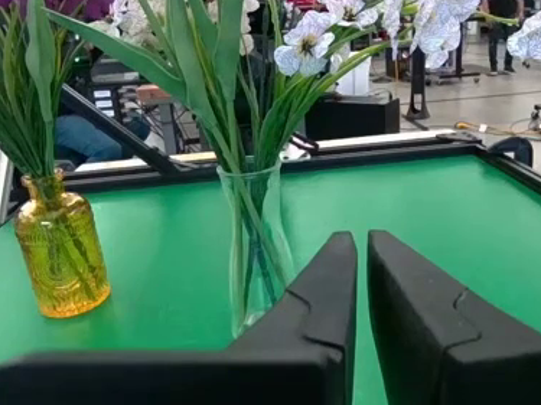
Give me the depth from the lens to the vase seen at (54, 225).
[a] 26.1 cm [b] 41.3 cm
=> b
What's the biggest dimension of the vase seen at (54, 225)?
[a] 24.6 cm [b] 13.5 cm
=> b
